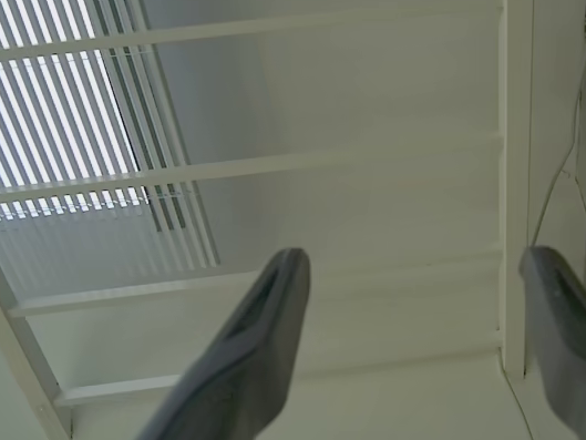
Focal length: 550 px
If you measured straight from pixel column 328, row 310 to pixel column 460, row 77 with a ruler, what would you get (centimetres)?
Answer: ~50.5 cm
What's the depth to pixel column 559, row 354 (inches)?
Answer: ~3.0 in
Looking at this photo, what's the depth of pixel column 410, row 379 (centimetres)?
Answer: ~97.2 cm
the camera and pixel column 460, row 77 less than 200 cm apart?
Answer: Yes
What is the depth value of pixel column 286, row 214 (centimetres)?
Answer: ~109.5 cm
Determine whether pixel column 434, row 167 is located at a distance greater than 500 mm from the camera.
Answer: Yes
